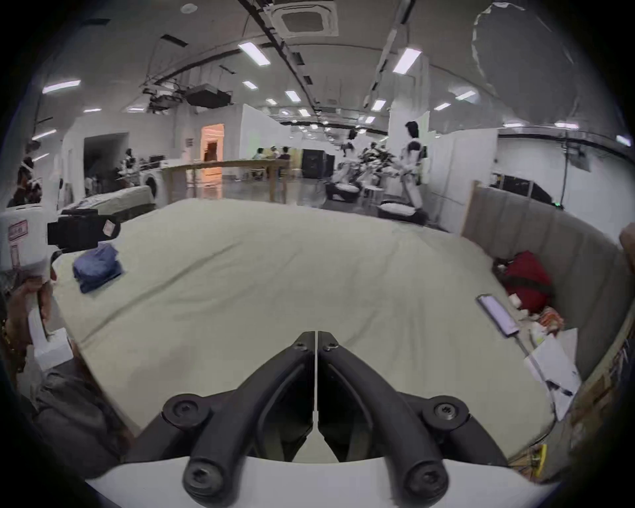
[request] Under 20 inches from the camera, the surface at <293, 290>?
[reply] yes
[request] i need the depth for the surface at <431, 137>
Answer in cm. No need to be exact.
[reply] 314
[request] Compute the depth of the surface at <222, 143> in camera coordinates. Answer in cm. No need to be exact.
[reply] 591
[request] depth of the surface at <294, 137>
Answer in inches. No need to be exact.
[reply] 289
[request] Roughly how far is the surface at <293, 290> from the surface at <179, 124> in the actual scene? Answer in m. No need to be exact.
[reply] 8.80
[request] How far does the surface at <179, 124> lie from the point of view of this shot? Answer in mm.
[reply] 4920
